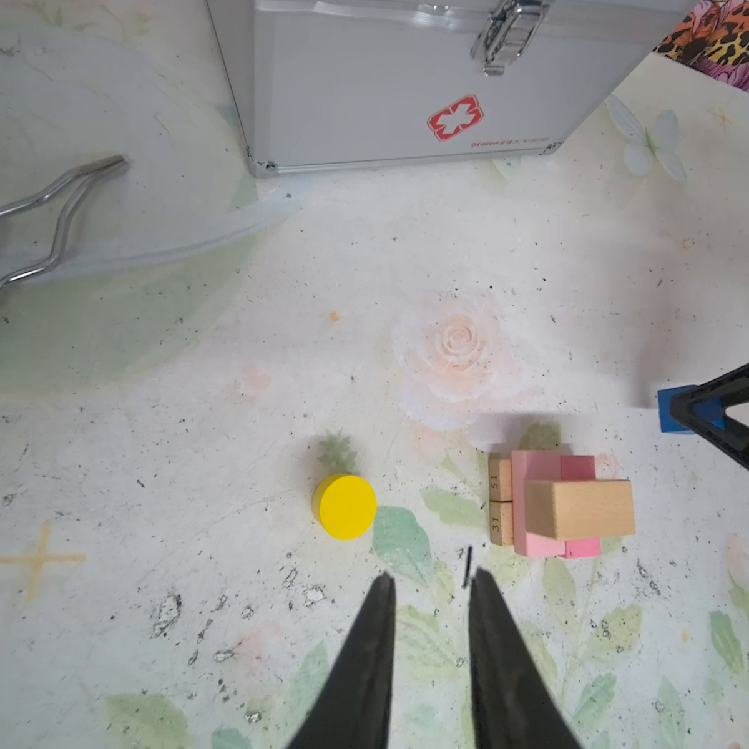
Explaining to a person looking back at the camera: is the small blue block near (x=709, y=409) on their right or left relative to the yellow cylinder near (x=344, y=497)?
left
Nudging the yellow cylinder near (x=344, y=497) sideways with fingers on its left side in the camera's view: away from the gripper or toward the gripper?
toward the gripper
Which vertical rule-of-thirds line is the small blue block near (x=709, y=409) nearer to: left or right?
right
